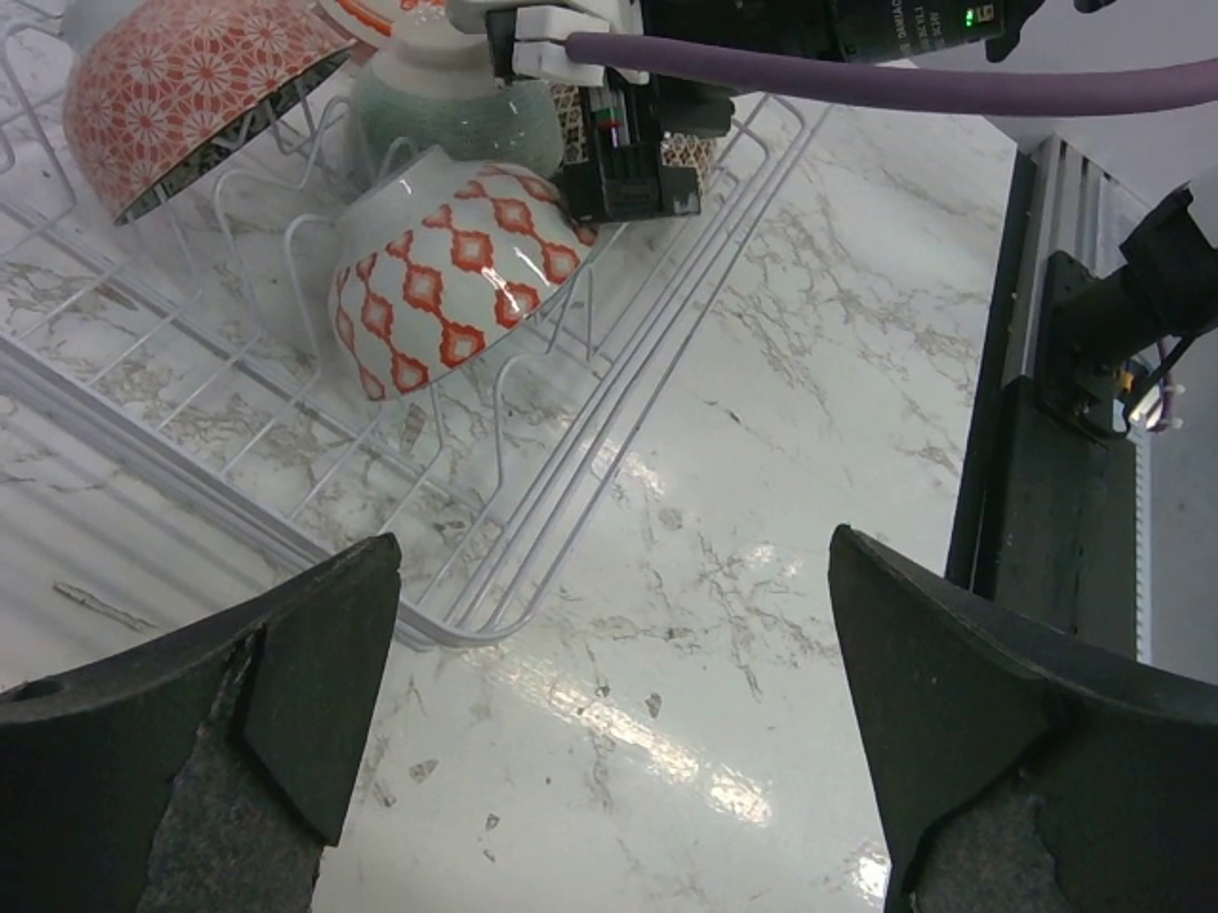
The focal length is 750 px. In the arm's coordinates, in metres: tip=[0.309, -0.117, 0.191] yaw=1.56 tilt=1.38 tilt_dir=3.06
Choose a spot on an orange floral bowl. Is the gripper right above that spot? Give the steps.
Orange floral bowl: pixel (187, 77)
Where the gripper would land: (460, 706)
Error right in the picture ≈ -0.126 m
Error up in the picture ≈ 0.172 m
Picture right, in the arm's axes = (cos(yaw), sin(yaw)) = (cos(1.56), sin(1.56)) = (0.011, 1.000)
Picture up, in the arm's axes = (-sin(yaw), cos(yaw)) = (-1.000, 0.011)
Move = error right × picture right + error up × picture up = -0.126 × (0.011, 1.000) + 0.172 × (-1.000, 0.011) = (-0.173, -0.124) m
Target = tip + move = (0.309, -0.117) + (-0.173, -0.124) = (0.136, -0.241) m
Distance to move = √((-0.173)² + (-0.124)²) = 0.213 m
Lined up (within 0.02 m)? 0.213 ≥ 0.02, so no
